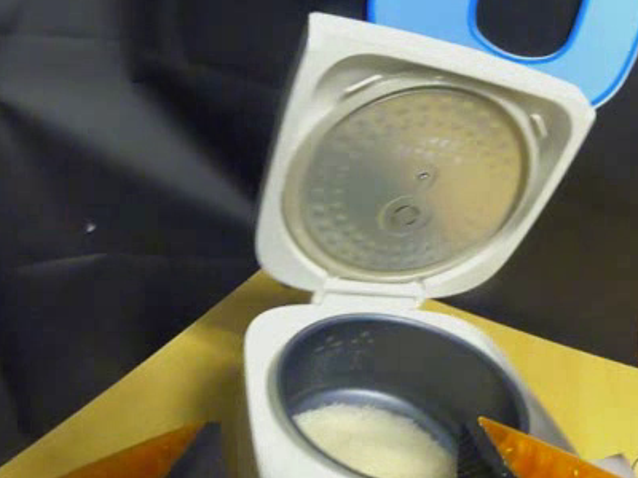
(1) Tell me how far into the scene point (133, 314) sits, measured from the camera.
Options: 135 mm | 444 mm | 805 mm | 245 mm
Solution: 805 mm
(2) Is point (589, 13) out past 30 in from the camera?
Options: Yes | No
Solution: No
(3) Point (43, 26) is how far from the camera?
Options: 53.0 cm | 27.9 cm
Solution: 53.0 cm
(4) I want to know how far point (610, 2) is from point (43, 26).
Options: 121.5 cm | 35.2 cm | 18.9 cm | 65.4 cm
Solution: 65.4 cm
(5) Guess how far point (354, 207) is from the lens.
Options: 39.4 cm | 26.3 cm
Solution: 39.4 cm
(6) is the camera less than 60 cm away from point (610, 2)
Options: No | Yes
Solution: Yes
